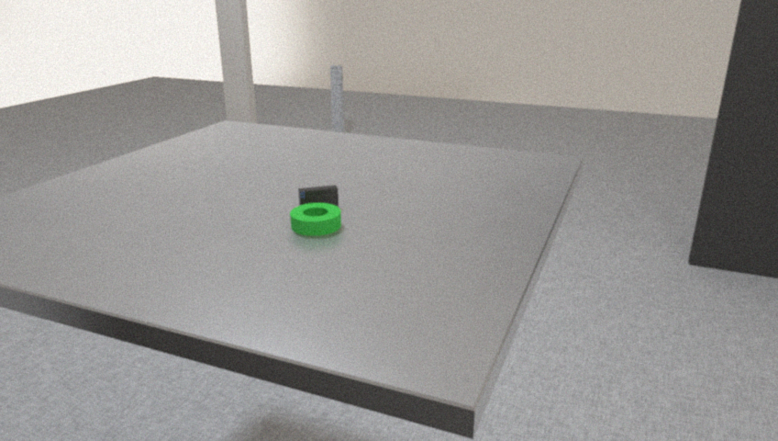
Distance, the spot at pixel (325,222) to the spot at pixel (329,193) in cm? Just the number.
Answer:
8.7
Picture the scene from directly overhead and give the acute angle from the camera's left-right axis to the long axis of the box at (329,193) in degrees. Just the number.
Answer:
17
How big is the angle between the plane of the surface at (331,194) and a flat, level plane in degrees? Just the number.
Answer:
90
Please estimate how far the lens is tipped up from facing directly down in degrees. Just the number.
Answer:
68
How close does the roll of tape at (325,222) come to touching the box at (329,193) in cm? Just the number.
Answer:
2.0
